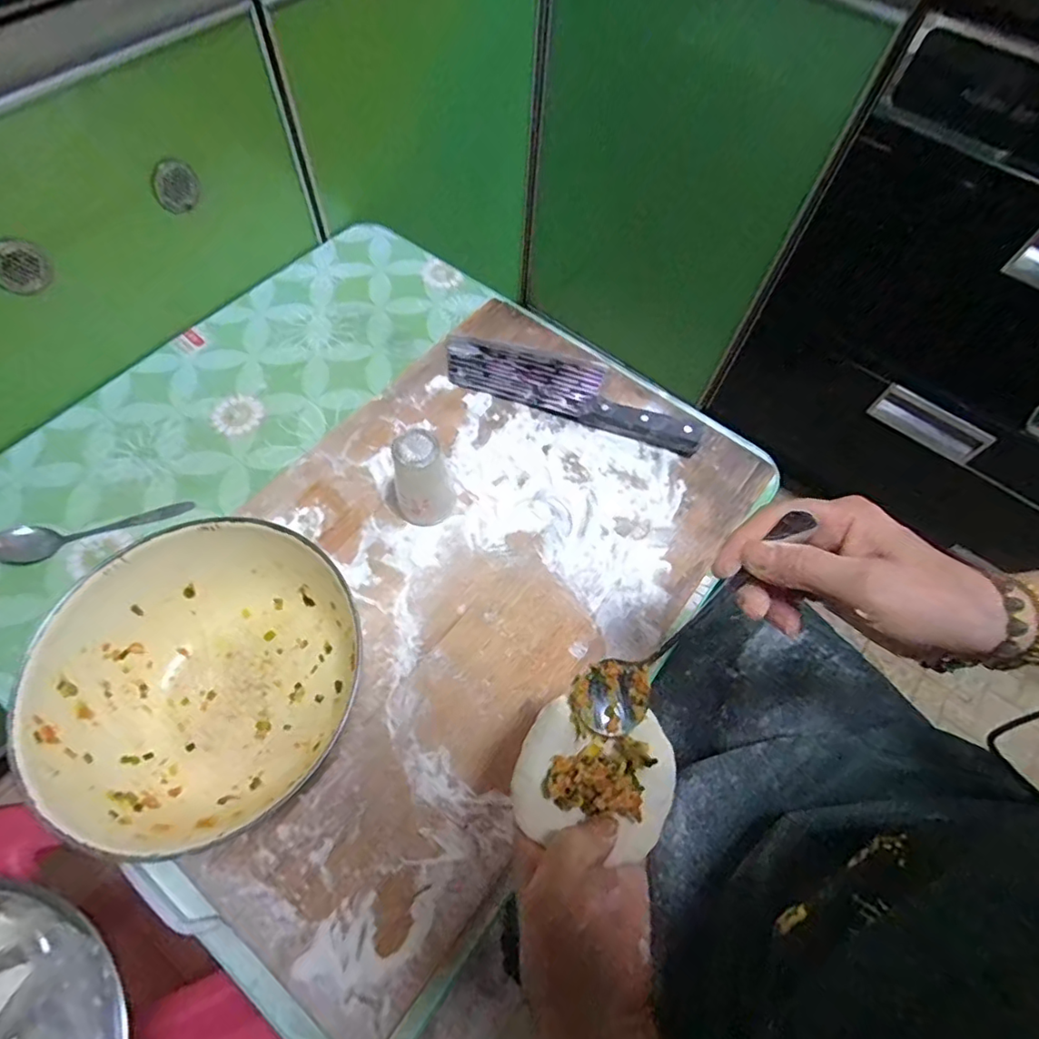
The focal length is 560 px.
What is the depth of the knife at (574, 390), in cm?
56.8
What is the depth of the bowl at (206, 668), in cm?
39.0
